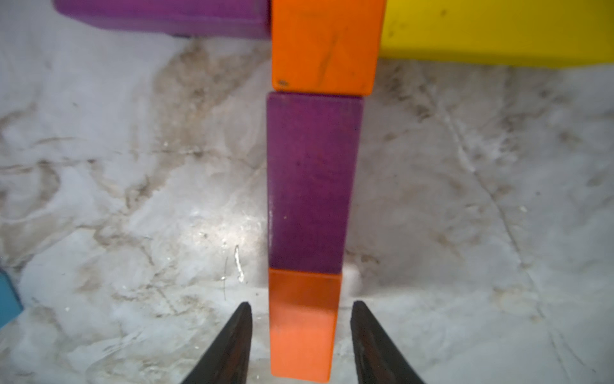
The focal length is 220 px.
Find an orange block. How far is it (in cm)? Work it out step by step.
Location: (325, 34)
Edge pixels: (272, 47), (379, 47)
Span in pixels = 379 − 272 = 107 px
Actual span ≈ 2.8 cm
Depth = focal length × actual span / span in pixels = 220 × 2.8 / 107 = 5.8 cm
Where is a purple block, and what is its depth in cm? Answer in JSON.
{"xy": [312, 123], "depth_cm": 6.4}
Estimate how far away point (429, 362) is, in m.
0.114
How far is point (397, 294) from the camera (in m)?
0.101
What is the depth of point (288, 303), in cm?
8.8
